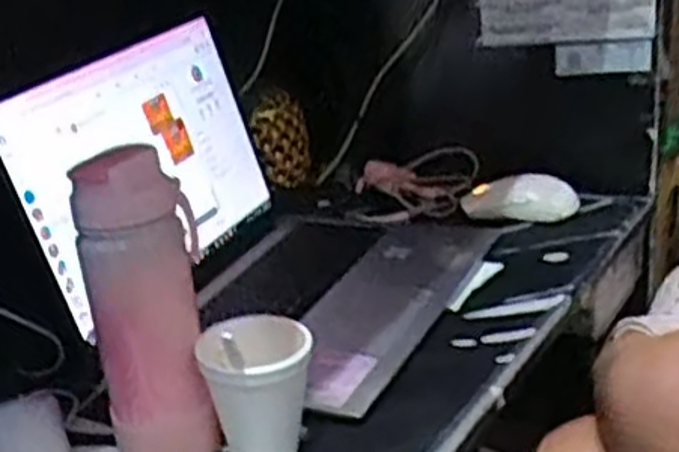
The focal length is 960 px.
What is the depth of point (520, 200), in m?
0.980
